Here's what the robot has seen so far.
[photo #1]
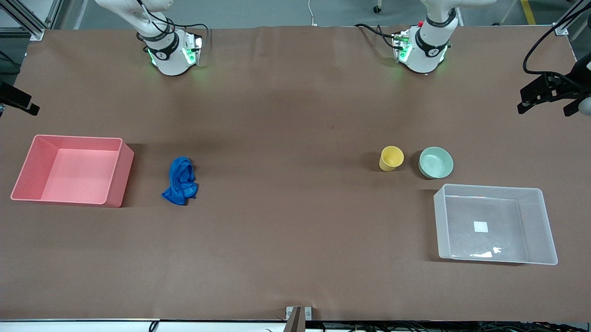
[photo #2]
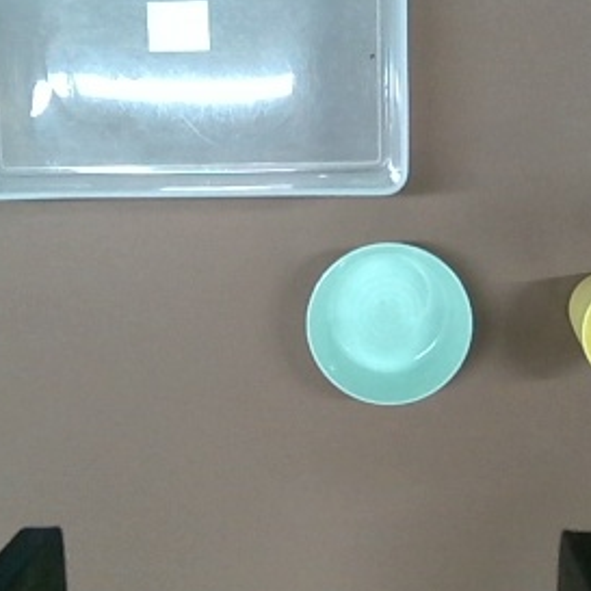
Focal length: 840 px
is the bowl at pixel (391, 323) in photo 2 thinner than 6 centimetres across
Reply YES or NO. NO
